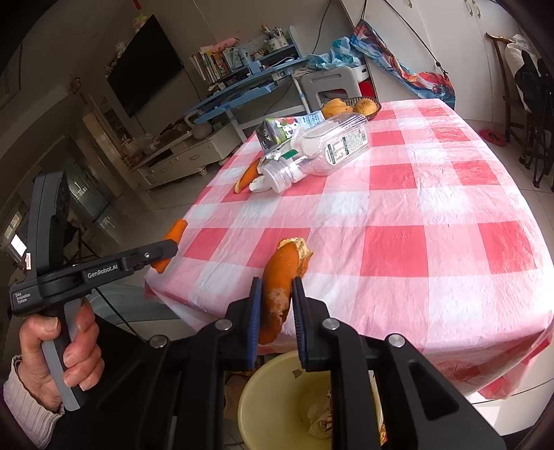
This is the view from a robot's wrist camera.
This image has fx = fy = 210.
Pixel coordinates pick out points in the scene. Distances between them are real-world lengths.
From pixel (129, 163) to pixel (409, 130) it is 2.95 meters.
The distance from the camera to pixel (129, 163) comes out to 2.18 meters.
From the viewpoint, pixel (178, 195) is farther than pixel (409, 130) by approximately 1.50 meters.
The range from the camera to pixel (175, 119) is 1.82 meters.
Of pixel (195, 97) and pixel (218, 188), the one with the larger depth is pixel (195, 97).
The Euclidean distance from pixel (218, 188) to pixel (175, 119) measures 2.05 meters.
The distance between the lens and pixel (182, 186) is 1.90 meters.
